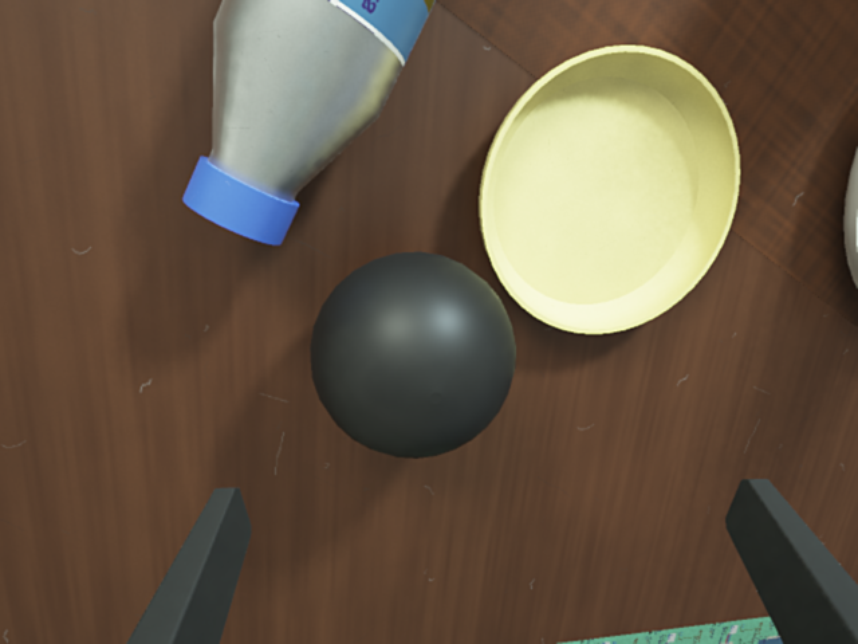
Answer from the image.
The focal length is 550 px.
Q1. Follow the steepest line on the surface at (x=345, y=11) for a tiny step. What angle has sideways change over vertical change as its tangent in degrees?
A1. 79

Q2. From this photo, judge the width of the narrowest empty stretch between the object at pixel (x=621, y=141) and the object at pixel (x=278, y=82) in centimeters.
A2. 3.9

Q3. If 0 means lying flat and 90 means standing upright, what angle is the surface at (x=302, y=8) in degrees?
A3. 10

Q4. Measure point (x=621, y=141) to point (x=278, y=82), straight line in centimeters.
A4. 12.9

